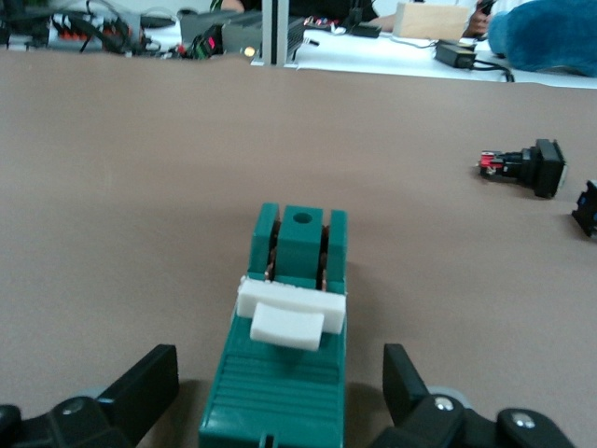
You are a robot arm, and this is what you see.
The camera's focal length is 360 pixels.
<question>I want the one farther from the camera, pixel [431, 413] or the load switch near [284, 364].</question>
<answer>load switch near [284, 364]</answer>
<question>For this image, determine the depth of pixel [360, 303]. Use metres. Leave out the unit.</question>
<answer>0.192</answer>
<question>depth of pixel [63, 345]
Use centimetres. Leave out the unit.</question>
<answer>16.1</answer>
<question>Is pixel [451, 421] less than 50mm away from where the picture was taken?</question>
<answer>no</answer>
